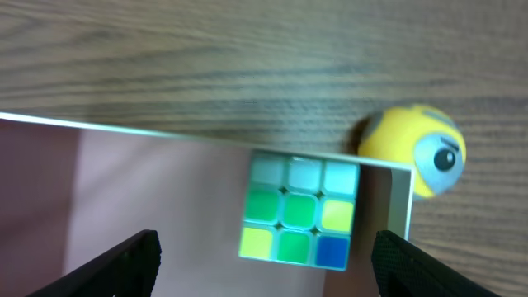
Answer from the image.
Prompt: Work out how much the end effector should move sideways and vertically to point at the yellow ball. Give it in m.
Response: Shift 0.079m to the right and 0.018m up.

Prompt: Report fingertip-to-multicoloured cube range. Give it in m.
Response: approx 0.046m

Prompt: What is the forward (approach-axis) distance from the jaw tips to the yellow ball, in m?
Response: About 0.060m.

